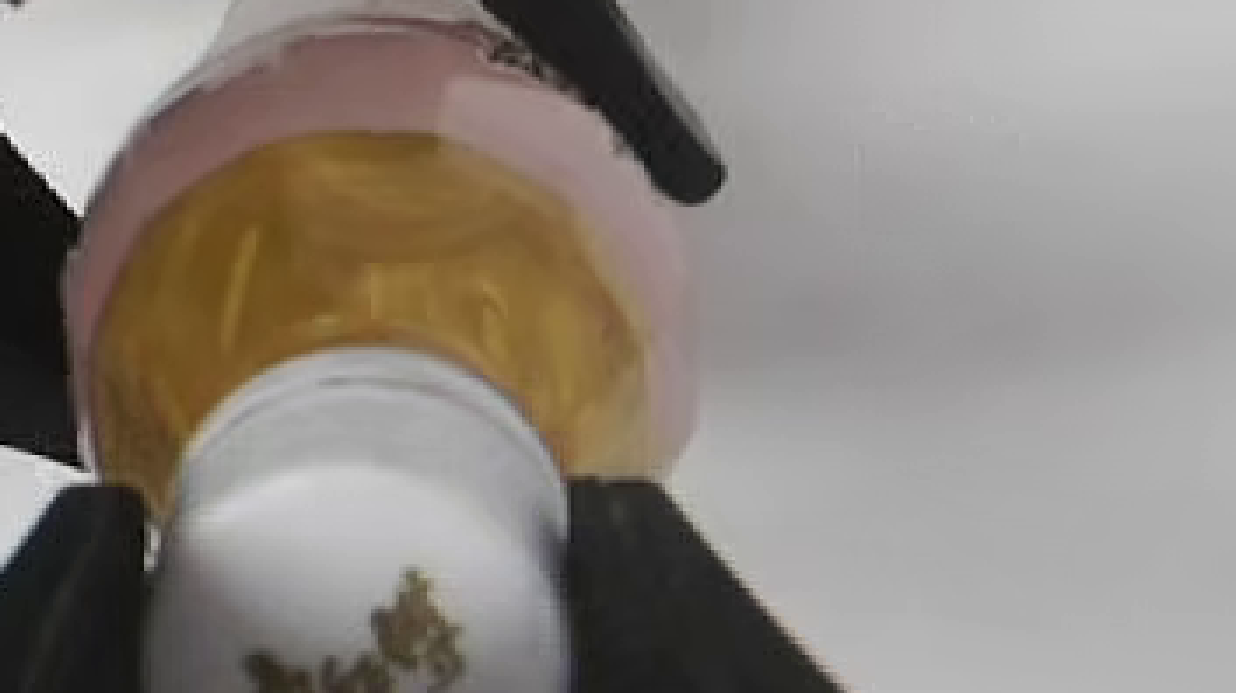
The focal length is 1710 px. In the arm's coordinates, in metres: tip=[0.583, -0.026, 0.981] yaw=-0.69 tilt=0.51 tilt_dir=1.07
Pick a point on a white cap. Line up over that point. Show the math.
White cap: at (355, 649)
Spot straight below the gripper: (362, 614)
Error right in the image: about 0.000 m
Error up in the image: about -0.001 m
Image right, in the arm's axes = (cos(yaw), sin(yaw)) = (cos(-0.69), sin(-0.69)) = (0.771, -0.637)
Image up, in the arm's axes = (-sin(yaw), cos(yaw)) = (0.637, 0.771)
Move = error right * image right + error up * image up = 0.000 * (0.771, -0.637) + (-0.001) * (0.637, 0.771) = (-0.001, -0.001) m
Target = tip + move = (0.583, -0.026) + (-0.001, -0.001) = (0.582, -0.027) m
Length of the move = sqrt((-0.001)^2 + (-0.001)^2) = 0.001 m
Lined up before the move (within 0.02 m)? 0.001 < 0.02, so yes
